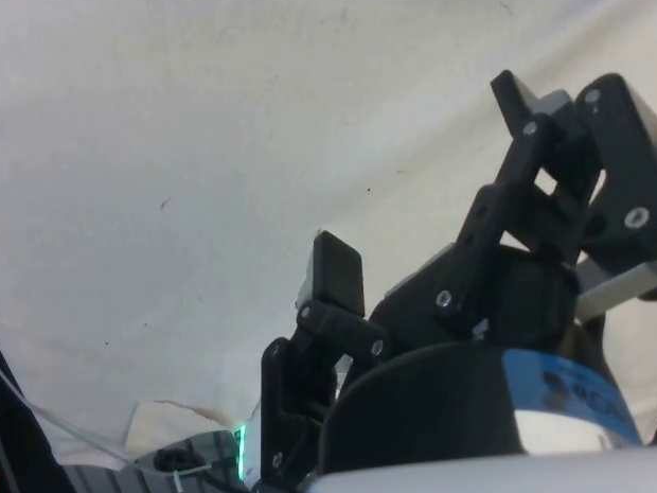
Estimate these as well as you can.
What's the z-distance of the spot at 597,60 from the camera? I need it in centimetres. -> About 55.0 centimeters.
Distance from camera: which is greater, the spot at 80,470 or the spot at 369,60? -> The spot at 80,470.
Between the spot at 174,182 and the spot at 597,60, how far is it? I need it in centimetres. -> About 39.2 centimeters.
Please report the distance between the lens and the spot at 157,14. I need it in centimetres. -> About 52.2 centimeters.
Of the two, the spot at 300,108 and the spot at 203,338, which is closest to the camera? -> The spot at 300,108.
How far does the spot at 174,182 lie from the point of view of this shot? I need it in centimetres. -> About 62.0 centimeters.
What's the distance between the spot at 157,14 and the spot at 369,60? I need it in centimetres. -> About 17.5 centimeters.
